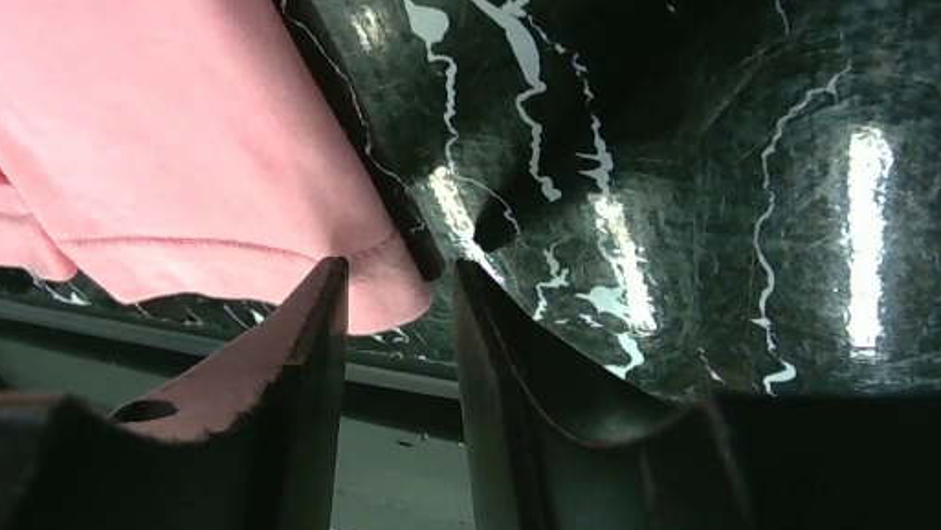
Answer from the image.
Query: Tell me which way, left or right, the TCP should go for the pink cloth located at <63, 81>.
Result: left
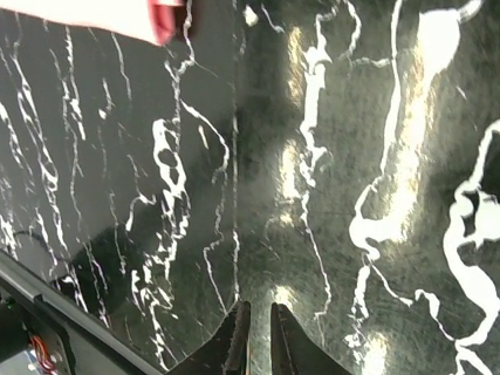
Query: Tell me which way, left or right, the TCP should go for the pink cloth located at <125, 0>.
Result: left
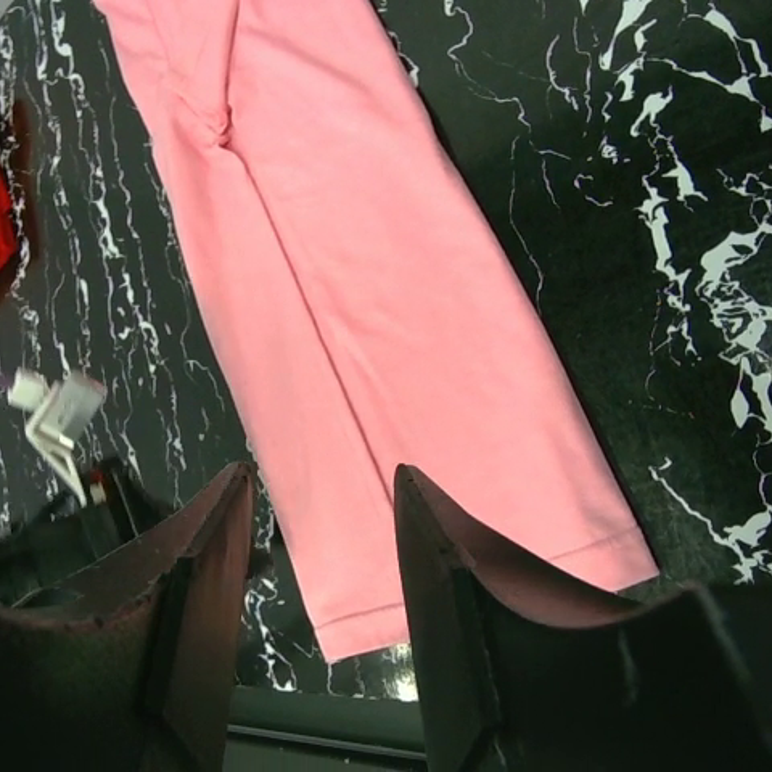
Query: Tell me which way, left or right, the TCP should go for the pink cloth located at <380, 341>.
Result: right
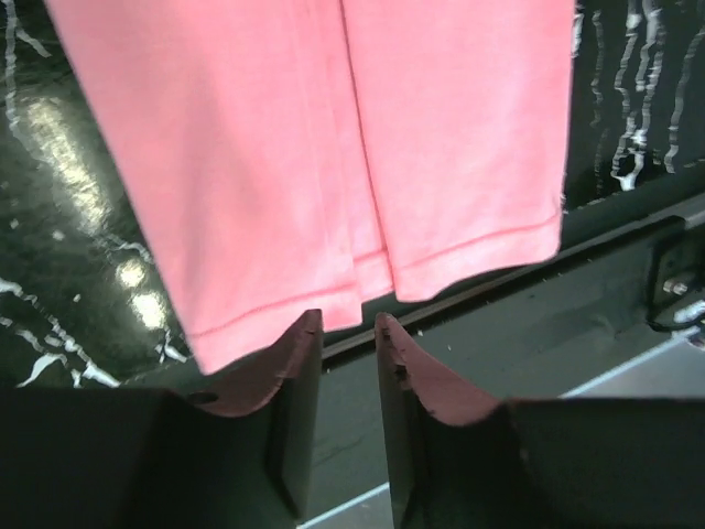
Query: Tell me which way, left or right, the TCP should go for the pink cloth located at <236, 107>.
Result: left
